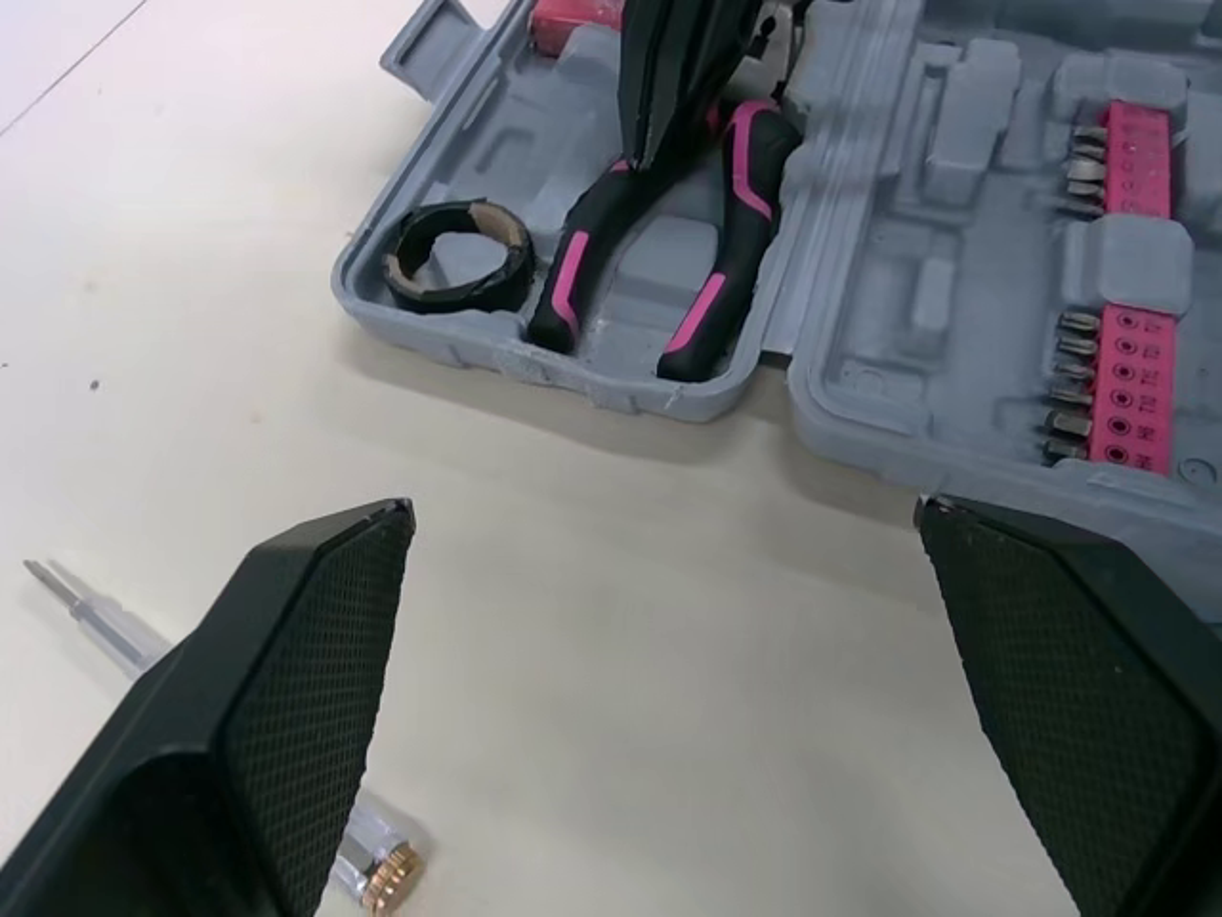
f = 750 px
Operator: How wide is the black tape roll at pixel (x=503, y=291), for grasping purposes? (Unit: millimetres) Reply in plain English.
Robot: Measured across, the black tape roll at pixel (x=503, y=291) comes to 45 mm.
